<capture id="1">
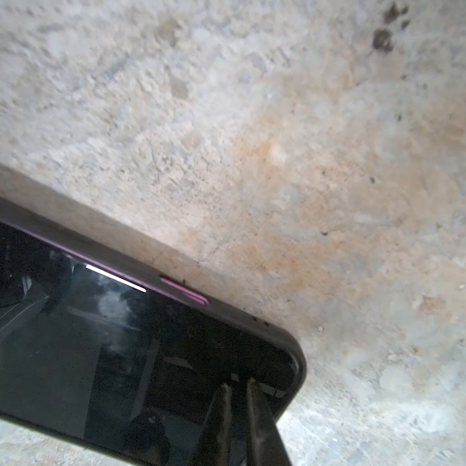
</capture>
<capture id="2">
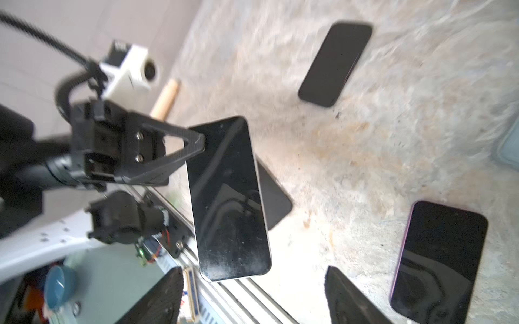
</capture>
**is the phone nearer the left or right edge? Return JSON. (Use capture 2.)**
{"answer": "right"}

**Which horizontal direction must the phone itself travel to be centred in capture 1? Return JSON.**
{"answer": "right"}

